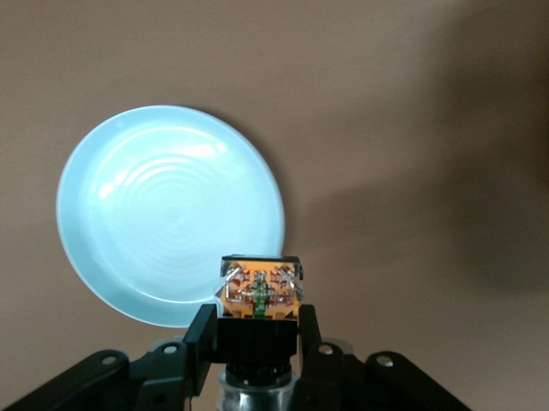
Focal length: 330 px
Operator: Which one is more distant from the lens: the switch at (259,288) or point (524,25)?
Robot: point (524,25)
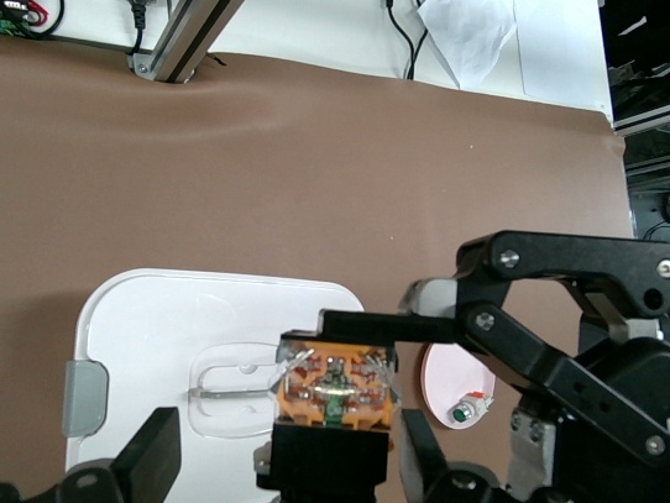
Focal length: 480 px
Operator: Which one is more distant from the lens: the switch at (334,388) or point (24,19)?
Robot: point (24,19)
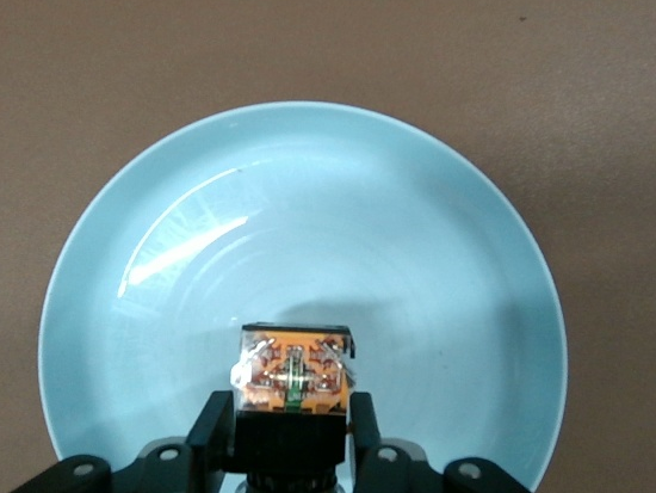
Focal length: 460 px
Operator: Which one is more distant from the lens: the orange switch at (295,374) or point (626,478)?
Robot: point (626,478)
